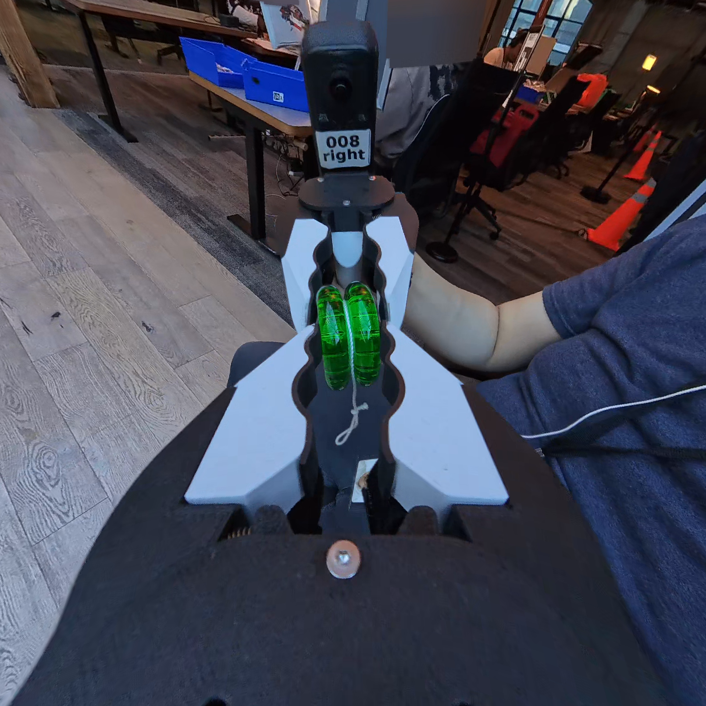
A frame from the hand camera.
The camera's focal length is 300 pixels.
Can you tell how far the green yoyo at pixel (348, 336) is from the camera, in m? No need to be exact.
~0.14 metres.
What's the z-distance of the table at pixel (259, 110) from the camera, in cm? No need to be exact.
~118 centimetres.
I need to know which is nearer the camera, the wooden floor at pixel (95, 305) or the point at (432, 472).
The point at (432, 472).
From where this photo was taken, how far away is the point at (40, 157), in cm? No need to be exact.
~190 centimetres.
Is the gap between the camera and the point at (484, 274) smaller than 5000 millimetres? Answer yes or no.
Yes.
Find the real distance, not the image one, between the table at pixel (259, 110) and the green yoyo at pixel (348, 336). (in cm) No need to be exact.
~146 centimetres.
